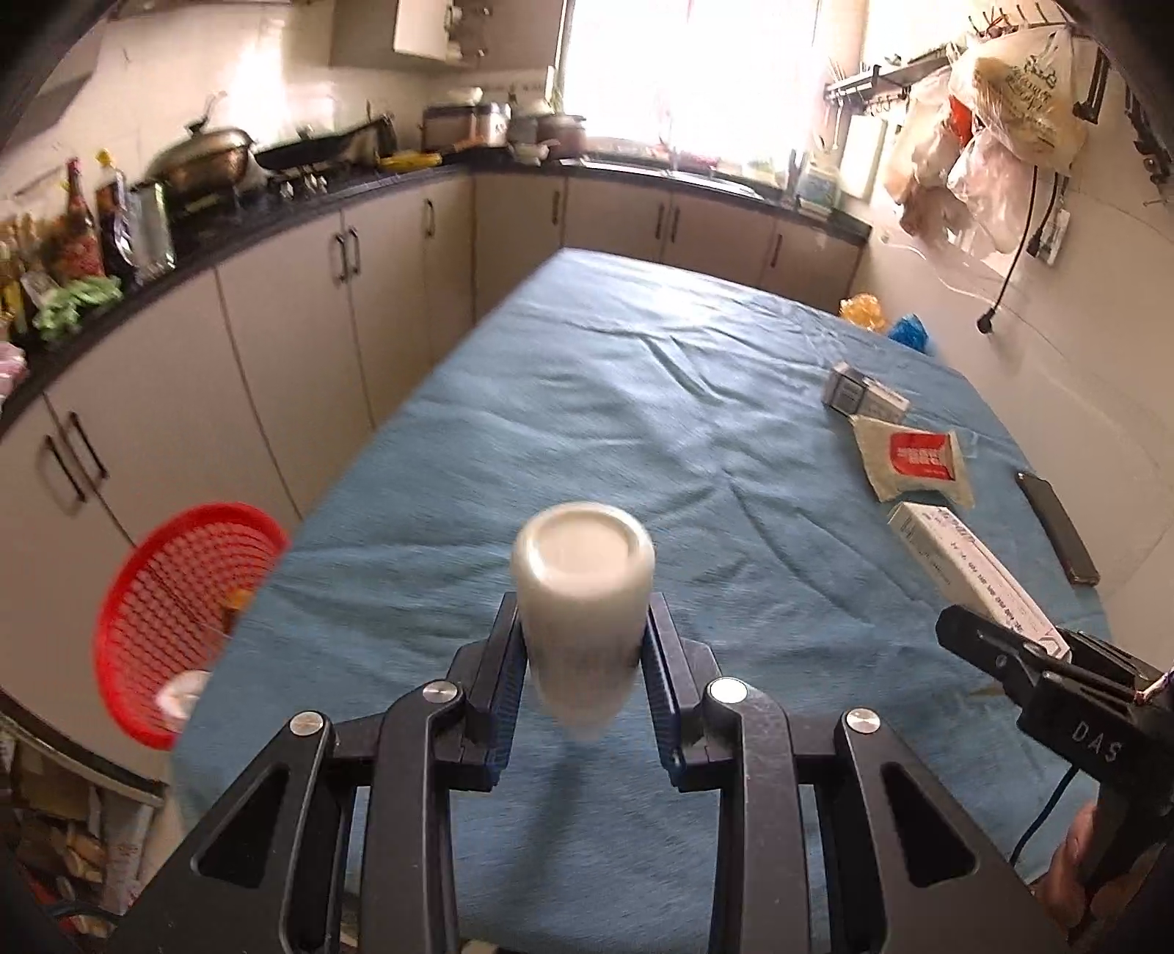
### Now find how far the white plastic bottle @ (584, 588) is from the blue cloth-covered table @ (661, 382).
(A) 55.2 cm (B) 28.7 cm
B

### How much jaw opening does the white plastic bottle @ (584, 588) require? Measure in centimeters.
2.7 cm.

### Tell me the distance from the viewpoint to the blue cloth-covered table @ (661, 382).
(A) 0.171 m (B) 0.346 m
B

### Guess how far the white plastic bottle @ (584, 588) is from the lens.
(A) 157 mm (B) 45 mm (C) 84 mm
C

